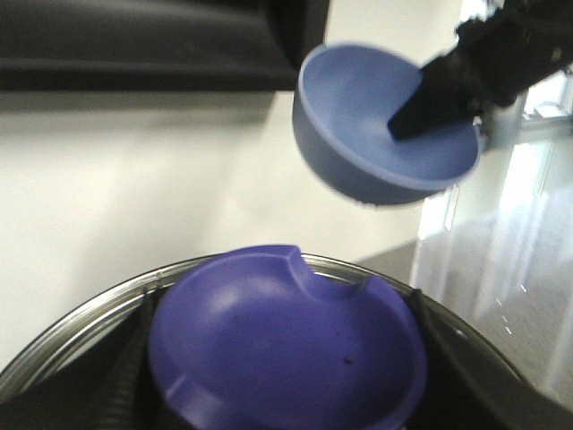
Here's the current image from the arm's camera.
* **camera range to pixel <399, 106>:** 15in
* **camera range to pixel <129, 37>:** 15in
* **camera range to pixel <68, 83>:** 13in
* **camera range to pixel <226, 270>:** 4in
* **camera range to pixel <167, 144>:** 18in
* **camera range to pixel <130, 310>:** 6in
